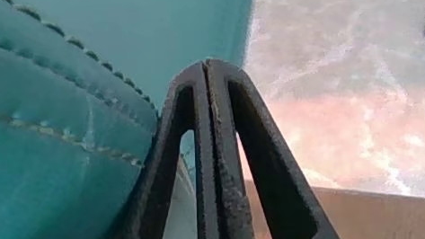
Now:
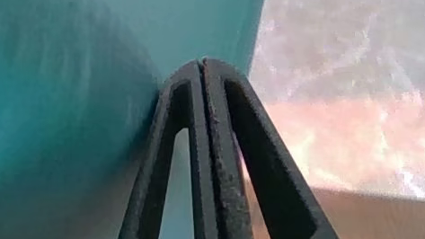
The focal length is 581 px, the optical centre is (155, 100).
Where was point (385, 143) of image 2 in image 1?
[371, 141]
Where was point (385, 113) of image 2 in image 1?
[371, 111]
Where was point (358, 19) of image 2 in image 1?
[342, 16]
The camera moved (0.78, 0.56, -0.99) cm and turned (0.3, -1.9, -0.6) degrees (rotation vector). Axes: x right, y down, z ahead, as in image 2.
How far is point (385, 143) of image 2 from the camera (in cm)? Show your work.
In image 1: (371, 141)
Lens distortion: small
With the camera's turn undone = (371, 141) rotated by (-0.3, 1.9, 0.6) degrees = (393, 147)
Disparity in x = 393 - 385 = 8 px, too small to triangulate
Depth ≈ 91.2 cm
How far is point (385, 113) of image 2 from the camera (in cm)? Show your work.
In image 1: (371, 111)
Lens distortion: small
With the camera's turn undone = (371, 111) rotated by (-0.3, 1.9, 0.6) degrees = (393, 117)
Disparity in x = 393 - 385 = 8 px, too small to triangulate
Depth ≈ 94.7 cm
